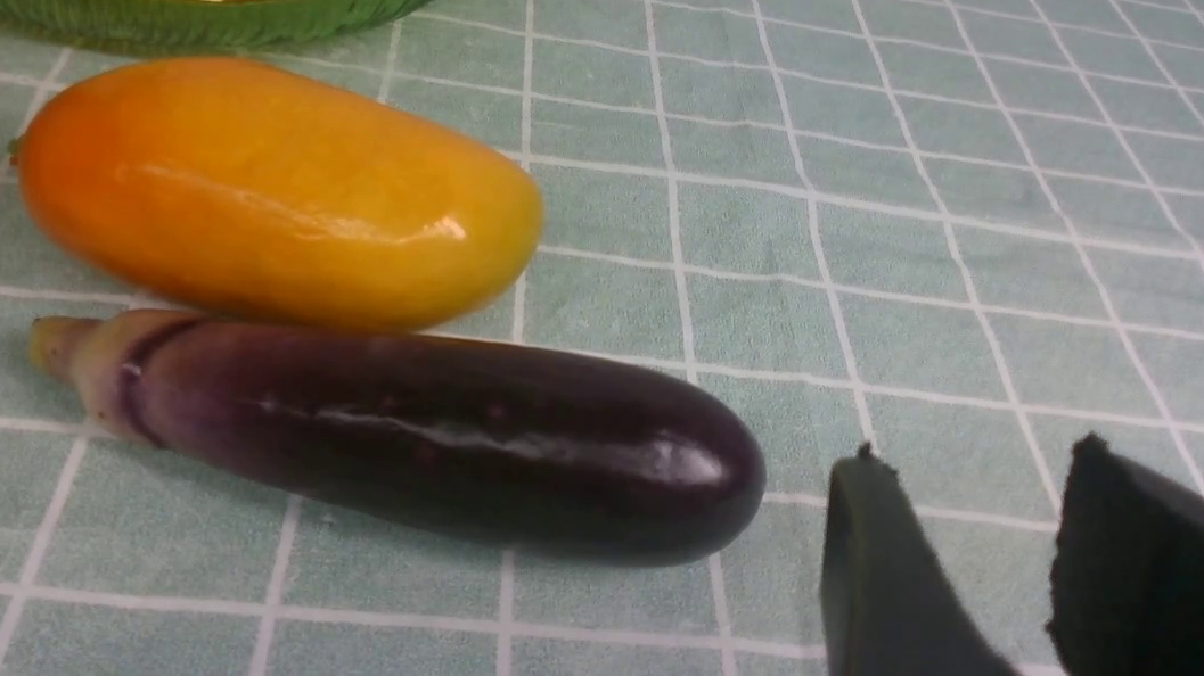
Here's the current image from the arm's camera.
how wide is the eggplant, more than 8 cm? -> Nope.
Report the depth value at the eggplant. Measure in cm. Leave out the unit. -> 19.8
Along its longest axis, how long is the eggplant (cm)? Leave out the unit. -> 13.4
